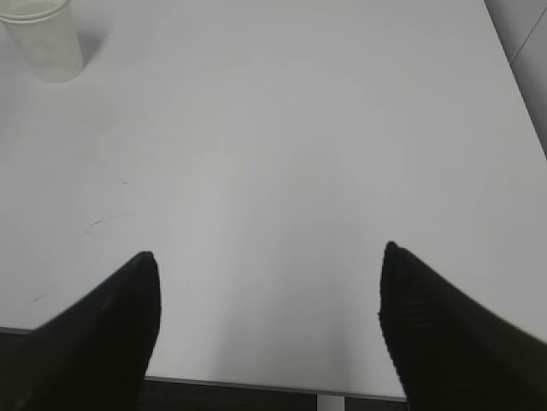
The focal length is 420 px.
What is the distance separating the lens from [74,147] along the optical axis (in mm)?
416

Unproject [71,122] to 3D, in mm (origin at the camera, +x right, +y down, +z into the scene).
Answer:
(-210, -70, 435)

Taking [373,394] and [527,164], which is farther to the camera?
[527,164]

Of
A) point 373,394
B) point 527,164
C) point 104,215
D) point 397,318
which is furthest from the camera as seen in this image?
point 527,164

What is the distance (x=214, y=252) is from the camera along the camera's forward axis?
365mm

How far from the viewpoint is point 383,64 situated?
531mm

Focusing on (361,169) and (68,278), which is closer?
(68,278)

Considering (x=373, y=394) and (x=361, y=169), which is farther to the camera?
(x=361, y=169)

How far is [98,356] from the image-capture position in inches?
3.15

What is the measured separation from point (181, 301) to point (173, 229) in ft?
0.221

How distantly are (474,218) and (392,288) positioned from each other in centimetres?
33.7

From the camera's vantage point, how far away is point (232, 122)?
45.3 cm

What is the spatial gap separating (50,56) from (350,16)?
1.252 feet

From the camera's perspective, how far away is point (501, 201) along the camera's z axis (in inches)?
16.67

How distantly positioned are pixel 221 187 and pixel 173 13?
0.938ft

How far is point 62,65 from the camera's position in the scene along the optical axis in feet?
1.499

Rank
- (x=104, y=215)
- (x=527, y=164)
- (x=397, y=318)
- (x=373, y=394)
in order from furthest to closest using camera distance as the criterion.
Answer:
(x=527, y=164)
(x=104, y=215)
(x=373, y=394)
(x=397, y=318)

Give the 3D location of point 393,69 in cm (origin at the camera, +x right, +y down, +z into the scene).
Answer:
(14.8, -15.0, 52.7)

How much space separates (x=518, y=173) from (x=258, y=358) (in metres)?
0.331

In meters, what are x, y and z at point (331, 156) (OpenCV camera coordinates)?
(0.058, -0.035, 0.438)

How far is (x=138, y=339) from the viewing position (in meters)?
0.100

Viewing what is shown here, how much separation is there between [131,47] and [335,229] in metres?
0.332

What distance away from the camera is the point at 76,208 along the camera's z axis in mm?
378
